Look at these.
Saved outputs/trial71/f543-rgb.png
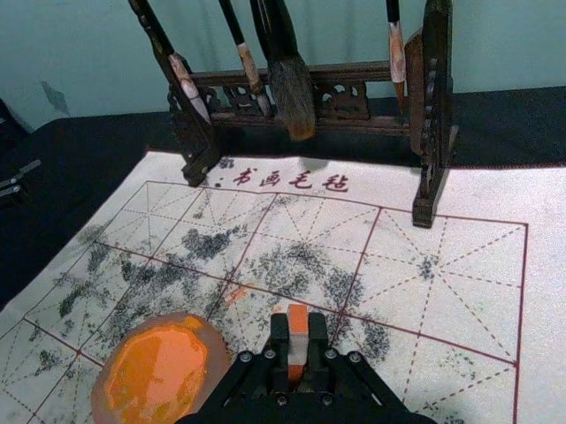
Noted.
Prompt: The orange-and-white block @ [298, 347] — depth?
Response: 15.0 centimeters

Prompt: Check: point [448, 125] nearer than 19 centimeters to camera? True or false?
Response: false

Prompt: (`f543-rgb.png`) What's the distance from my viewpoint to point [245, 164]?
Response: 39.3 centimeters

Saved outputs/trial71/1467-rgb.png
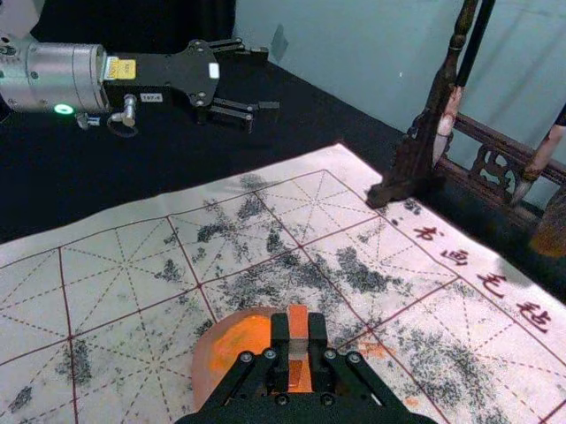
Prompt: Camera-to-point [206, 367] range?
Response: 22.3 centimeters

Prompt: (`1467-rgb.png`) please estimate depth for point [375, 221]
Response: 35.6 centimeters

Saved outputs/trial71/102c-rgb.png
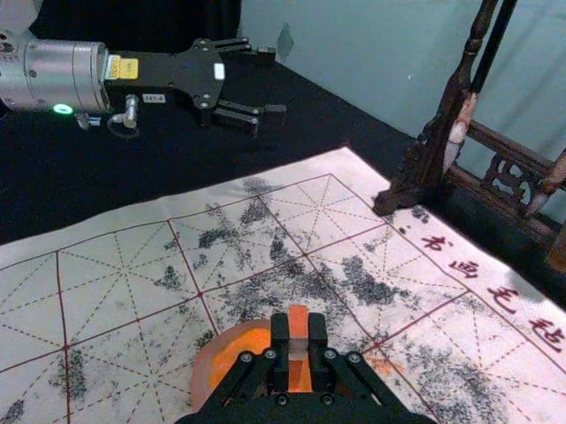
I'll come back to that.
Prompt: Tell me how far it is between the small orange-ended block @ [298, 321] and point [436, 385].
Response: 13.9 centimeters

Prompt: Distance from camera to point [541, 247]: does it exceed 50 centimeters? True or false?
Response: false

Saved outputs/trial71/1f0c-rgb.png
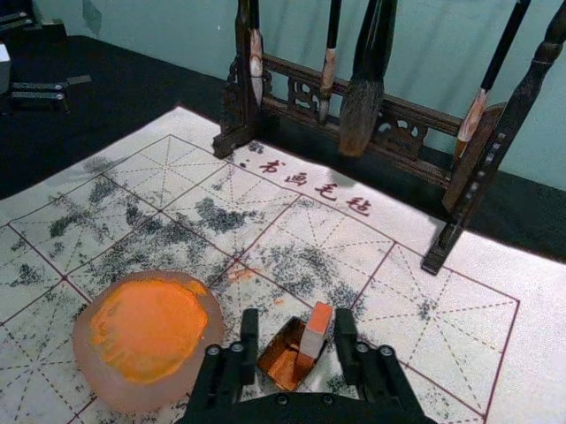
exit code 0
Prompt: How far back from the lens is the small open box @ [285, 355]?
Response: 22.7 centimeters

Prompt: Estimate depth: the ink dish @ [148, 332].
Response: 22.9 centimeters

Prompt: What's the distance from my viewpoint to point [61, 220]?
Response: 32.9 centimeters

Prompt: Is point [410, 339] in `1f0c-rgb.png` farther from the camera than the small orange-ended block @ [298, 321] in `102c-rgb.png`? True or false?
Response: true

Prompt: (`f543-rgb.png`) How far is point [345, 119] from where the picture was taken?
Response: 28.6 centimeters

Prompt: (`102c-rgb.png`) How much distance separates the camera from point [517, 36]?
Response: 34.9 centimeters

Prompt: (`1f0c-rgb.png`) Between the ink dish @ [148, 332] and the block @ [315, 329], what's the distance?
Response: 12.0 centimeters

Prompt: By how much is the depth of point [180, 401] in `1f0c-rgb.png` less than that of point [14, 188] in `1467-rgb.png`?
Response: 16.9 centimeters

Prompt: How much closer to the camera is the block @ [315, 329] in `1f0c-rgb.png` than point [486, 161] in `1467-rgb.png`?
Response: 12.8 centimeters

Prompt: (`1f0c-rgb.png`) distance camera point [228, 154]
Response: 40.2 centimeters

